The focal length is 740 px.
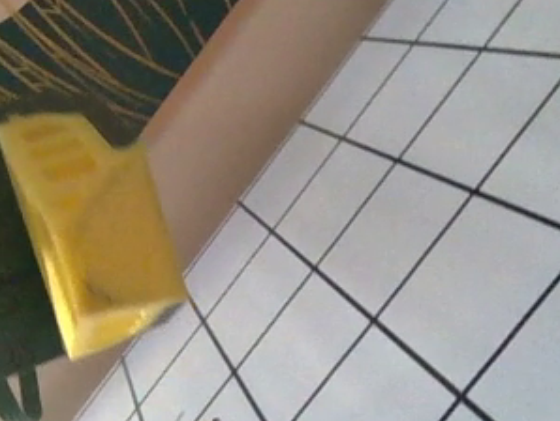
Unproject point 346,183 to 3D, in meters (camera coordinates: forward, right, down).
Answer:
(0.605, 0.052, -0.021)

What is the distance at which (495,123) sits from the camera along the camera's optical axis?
0.501m

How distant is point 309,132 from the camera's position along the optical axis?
28.25 inches

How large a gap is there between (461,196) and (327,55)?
36.2 cm

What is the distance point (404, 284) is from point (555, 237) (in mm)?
101

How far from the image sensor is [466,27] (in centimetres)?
60.4

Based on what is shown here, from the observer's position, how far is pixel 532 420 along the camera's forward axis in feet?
1.133

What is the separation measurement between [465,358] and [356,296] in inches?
4.63

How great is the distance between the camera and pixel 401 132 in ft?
1.927

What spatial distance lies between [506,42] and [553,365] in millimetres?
270

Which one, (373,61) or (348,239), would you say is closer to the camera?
(348,239)

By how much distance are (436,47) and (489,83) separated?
0.100 m

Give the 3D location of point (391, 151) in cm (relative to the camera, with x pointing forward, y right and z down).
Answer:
(58.0, 8.3, -4.4)

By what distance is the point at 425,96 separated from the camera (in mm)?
588

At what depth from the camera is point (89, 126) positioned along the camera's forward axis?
158 millimetres

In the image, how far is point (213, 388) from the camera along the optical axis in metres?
0.575

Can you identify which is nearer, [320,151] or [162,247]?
[162,247]

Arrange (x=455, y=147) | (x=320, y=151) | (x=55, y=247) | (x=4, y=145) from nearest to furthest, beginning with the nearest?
(x=55, y=247), (x=4, y=145), (x=455, y=147), (x=320, y=151)

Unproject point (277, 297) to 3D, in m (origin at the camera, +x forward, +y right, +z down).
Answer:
(0.584, -0.003, 0.069)

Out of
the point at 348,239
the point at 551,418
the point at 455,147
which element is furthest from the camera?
the point at 348,239

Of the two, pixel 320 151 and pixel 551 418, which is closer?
pixel 551 418

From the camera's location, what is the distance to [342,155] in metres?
0.639

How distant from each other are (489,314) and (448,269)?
0.052m
